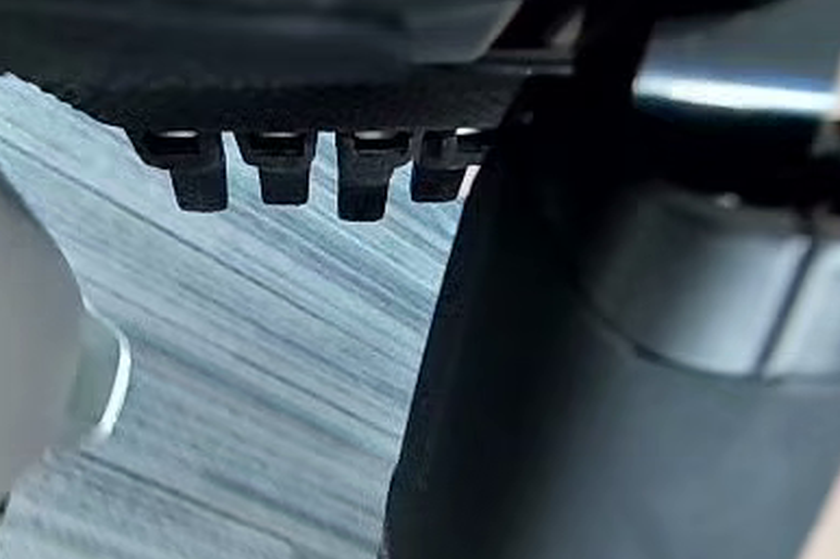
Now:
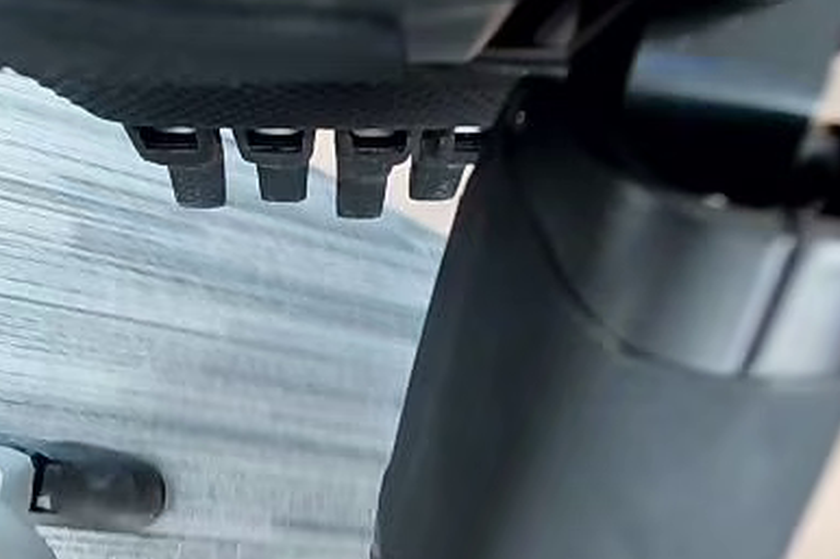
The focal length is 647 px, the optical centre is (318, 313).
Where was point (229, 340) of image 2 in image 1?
[213, 259]
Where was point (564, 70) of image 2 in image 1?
on the gripper
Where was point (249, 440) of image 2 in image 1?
[202, 376]
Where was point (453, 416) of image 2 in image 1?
on the gripper
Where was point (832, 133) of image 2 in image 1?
on the gripper
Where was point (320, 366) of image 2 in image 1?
[305, 320]
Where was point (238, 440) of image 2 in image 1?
[190, 372]
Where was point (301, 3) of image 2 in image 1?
on the gripper
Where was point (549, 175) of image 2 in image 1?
on the gripper
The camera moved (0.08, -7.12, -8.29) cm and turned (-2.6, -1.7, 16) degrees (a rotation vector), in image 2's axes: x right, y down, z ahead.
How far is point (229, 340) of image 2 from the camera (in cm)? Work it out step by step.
Match in image 1: (213, 259)
Lens distortion: small
With the camera's turn undone = (213, 259) rotated by (2.6, 1.7, -16) degrees = (217, 258)
Parallax in y = 258 - 340 = -82 px
Pixels from centre = 258 - 313 = -55 px
Depth = (focal length * move down - pixels from centre * move ahead) / parallax = (647 * (-7.12) - (-55) * (-8.29)) / (-82) = (-4606.64 - 455.95) / (-82) = -5062.59 / (-82) = 61.7 cm
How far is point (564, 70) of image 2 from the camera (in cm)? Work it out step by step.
Match in image 1: it moves with the camera, so can't triangulate
Depth by eye ≈ 5.4 cm
